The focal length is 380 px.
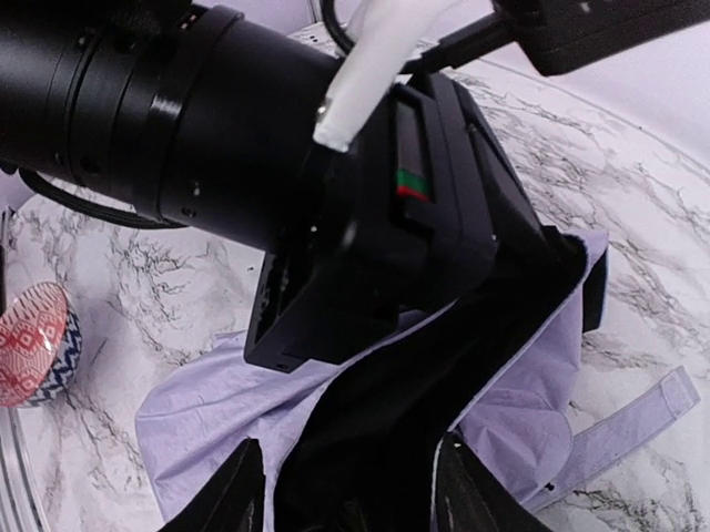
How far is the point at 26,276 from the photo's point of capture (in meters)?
0.372

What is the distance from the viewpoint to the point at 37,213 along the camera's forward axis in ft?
1.503

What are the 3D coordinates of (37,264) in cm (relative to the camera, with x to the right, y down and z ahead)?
(-39.6, 0.1, 38.1)

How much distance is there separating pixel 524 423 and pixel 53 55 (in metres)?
0.206

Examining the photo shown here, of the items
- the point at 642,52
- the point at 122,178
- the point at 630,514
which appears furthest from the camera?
the point at 642,52

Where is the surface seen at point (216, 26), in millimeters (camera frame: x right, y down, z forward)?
(-28, -52, 69)

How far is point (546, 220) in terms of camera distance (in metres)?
0.289

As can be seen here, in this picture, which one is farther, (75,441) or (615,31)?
(75,441)

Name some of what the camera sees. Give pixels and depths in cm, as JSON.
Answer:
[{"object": "bowl", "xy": [28, 345], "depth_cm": 27.4}]

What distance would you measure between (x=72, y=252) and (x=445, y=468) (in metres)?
0.463

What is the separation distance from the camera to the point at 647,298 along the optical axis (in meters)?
0.230

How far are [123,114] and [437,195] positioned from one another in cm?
6.4

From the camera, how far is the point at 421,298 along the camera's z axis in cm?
6.9

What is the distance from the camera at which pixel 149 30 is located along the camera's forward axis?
0.206 ft

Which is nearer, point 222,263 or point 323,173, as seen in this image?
point 323,173

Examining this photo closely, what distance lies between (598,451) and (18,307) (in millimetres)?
476

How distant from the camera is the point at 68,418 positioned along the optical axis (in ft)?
0.814

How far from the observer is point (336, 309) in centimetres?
7.0
